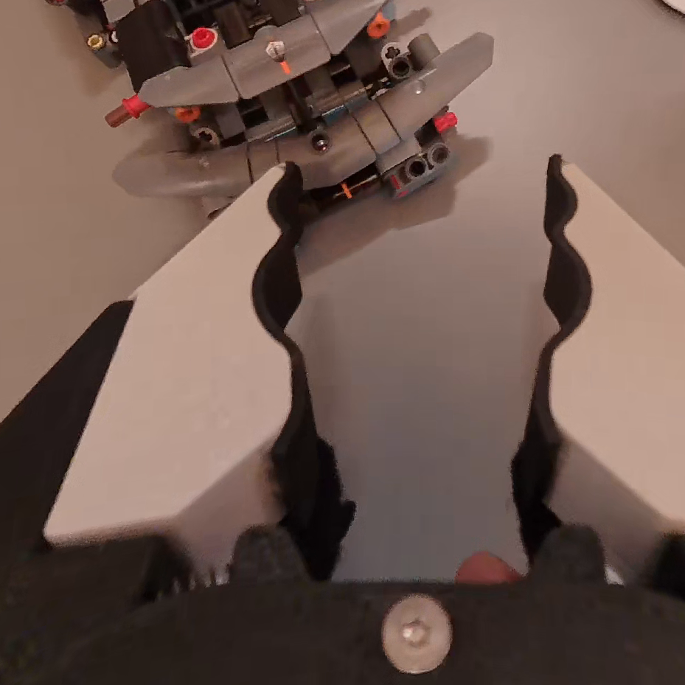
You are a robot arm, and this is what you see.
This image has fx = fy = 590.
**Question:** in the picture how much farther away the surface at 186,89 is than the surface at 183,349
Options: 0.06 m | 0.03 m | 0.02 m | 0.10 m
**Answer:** 0.06 m

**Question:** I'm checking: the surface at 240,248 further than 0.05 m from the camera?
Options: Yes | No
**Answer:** Yes

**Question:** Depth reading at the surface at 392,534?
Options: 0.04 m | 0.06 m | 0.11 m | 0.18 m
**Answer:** 0.18 m

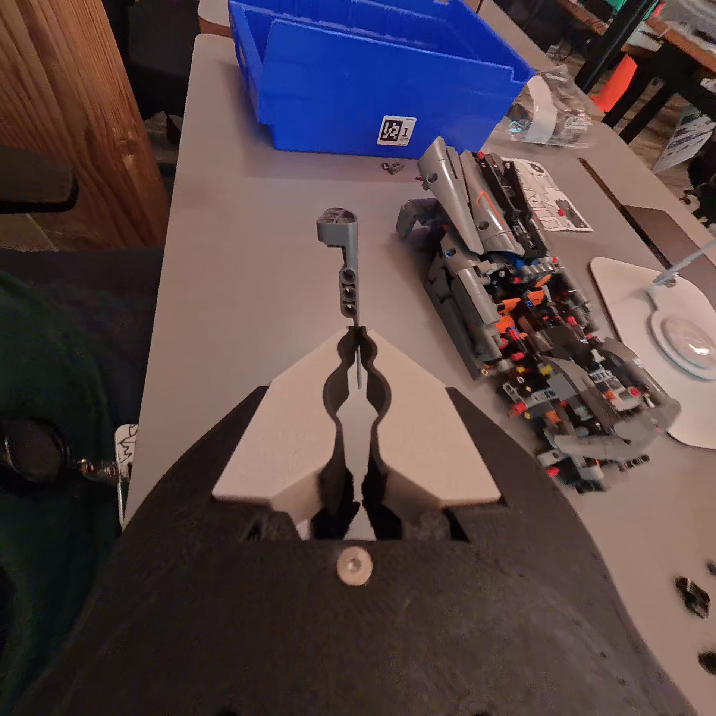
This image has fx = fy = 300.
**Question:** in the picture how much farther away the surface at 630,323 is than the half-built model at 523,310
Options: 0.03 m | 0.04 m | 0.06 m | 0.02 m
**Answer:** 0.06 m

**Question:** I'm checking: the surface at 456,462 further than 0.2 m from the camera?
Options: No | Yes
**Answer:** No

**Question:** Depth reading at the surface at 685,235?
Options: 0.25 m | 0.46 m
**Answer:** 0.46 m

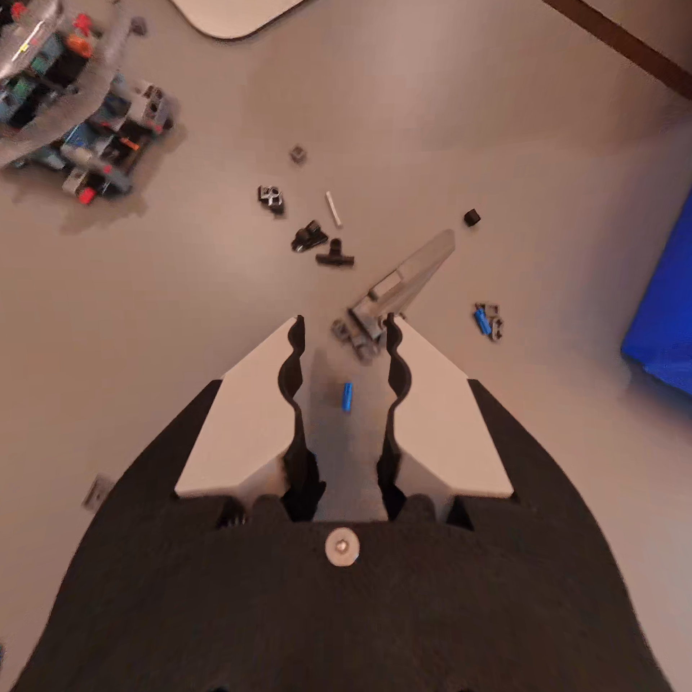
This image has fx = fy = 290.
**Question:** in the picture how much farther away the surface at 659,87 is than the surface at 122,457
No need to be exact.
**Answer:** 0.04 m.

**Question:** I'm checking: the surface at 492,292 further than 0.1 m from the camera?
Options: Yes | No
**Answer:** Yes

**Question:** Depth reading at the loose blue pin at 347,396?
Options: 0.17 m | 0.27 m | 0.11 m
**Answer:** 0.17 m

